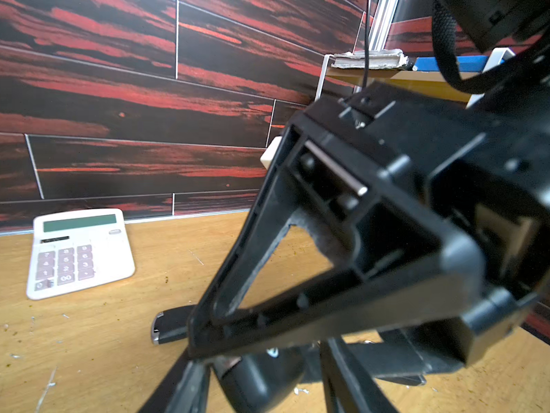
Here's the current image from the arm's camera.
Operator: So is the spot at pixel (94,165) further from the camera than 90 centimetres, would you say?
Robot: no
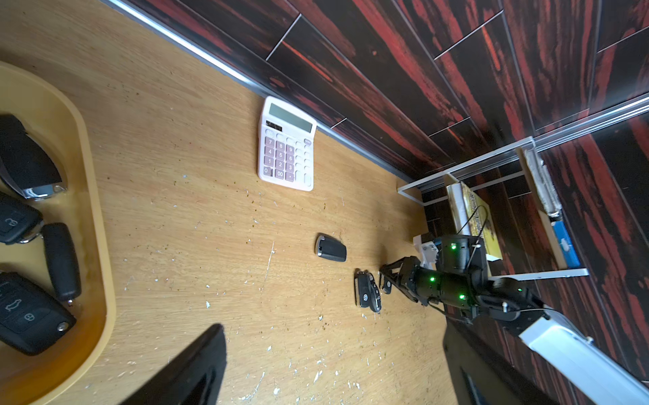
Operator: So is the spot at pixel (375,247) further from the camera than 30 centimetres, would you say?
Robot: yes
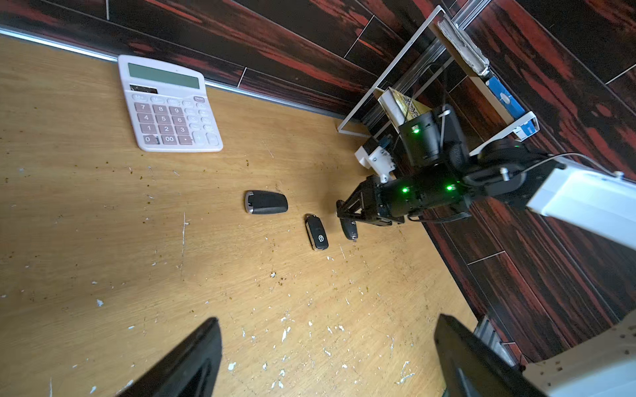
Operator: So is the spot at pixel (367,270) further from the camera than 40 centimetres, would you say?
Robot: yes
